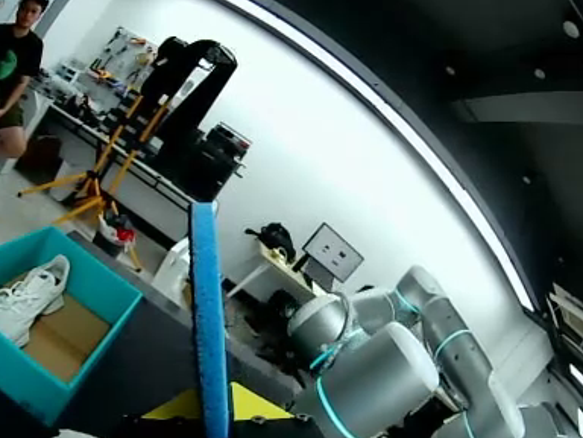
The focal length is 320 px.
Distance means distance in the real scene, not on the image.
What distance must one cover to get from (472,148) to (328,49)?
67.45 inches

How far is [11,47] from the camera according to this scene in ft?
4.15

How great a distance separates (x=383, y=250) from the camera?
3.39 meters

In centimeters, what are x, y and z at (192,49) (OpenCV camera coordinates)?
(-61.5, -119.8, 193.4)

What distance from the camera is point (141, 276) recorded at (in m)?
2.42

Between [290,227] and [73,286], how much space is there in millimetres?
2605

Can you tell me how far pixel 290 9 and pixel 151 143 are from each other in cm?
174.0

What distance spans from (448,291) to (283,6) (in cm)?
355.2

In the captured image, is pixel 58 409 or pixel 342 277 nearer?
pixel 58 409

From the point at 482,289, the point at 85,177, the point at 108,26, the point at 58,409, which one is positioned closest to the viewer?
the point at 58,409

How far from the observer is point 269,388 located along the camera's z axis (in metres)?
0.98

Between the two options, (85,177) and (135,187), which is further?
(135,187)

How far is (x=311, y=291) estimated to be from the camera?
269.9 centimetres

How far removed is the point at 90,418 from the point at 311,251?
9.317 ft

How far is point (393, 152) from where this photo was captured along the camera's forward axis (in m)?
3.23

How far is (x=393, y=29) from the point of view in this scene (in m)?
2.58

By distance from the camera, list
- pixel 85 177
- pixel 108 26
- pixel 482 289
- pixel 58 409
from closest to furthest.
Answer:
pixel 58 409
pixel 85 177
pixel 108 26
pixel 482 289

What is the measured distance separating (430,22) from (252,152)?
217.6 centimetres

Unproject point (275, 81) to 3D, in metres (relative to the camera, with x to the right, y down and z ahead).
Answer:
(-0.101, -1.342, 2.942)

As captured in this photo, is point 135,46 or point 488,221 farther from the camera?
point 488,221

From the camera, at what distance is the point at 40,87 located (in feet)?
7.11

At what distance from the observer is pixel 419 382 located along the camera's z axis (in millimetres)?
275

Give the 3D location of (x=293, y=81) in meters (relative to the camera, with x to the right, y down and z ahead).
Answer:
(0.074, -1.349, 2.967)
